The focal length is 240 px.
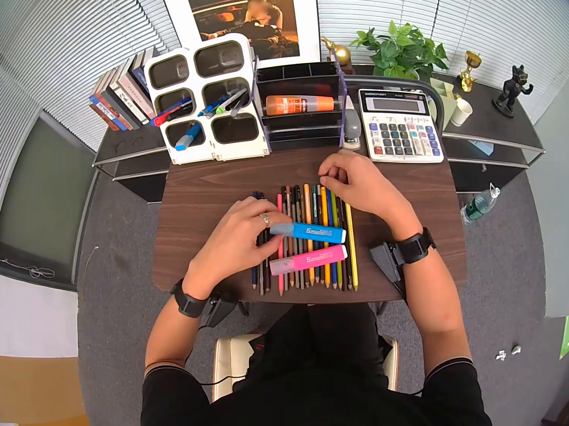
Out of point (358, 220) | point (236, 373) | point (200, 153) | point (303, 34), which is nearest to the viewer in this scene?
point (358, 220)

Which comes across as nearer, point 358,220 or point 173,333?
point 173,333

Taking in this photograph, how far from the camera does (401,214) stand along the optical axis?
0.29 m

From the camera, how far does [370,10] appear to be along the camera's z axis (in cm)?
56.9

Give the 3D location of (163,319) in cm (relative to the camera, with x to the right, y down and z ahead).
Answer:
(-18.2, 16.3, 29.5)

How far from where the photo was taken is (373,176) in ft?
1.00

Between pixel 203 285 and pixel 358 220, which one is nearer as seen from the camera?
pixel 203 285

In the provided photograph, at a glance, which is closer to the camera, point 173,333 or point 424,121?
point 173,333

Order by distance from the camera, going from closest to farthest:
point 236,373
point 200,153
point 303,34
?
point 200,153
point 236,373
point 303,34

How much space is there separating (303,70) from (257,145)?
0.516 feet

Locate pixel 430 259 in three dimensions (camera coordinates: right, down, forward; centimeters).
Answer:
(19.9, 6.4, 27.1)

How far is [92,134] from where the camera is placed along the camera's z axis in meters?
1.26

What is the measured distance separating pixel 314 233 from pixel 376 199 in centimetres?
11.0

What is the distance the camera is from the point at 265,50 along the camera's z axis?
71.4cm

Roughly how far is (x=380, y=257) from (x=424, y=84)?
1.241ft

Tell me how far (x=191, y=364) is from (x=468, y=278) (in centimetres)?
151.8

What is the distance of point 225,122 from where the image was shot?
0.46m

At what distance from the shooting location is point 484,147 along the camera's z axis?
723 millimetres

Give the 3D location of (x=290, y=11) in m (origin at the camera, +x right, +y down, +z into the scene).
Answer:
(0.026, -0.677, 0.569)

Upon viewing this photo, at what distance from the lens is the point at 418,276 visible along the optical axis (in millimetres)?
280

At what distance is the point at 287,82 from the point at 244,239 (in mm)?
260

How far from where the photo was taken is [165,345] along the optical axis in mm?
282

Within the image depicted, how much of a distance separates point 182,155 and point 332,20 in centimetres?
69.6
